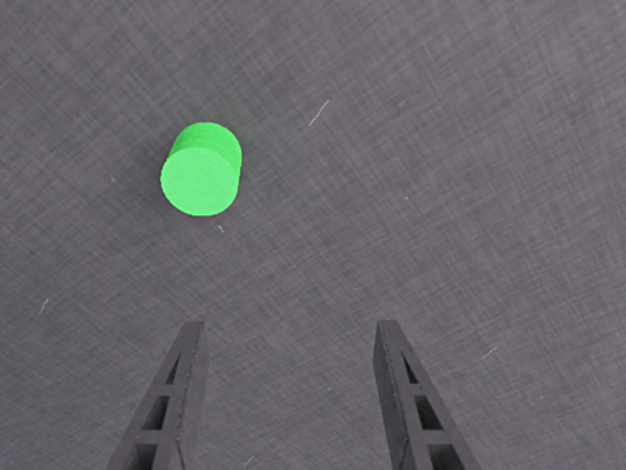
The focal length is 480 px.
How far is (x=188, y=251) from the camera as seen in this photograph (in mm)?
225

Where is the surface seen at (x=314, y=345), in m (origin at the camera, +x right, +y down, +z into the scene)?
(0.001, 0.061, 0.264)

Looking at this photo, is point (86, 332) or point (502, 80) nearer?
point (502, 80)

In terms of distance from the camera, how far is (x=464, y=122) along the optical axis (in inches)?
7.86

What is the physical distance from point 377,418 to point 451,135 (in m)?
0.186

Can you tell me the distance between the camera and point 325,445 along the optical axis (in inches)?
12.43

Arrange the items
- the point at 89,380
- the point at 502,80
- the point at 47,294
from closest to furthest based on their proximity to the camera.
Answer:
the point at 502,80 < the point at 47,294 < the point at 89,380

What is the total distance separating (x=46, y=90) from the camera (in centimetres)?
17.9

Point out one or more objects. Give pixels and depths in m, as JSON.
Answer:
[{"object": "cylinder", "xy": [202, 170], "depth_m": 0.175}]

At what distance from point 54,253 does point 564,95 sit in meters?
0.233

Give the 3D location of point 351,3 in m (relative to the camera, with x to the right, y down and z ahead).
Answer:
(0.014, -0.083, 0.172)

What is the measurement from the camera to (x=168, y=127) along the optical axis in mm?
191

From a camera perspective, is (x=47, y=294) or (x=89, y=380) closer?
(x=47, y=294)

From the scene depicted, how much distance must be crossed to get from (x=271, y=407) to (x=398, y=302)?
0.107 m

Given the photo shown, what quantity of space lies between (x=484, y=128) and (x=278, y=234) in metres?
0.099

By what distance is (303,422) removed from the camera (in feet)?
0.987

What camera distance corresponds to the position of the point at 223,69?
0.181 metres

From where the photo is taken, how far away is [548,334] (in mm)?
271
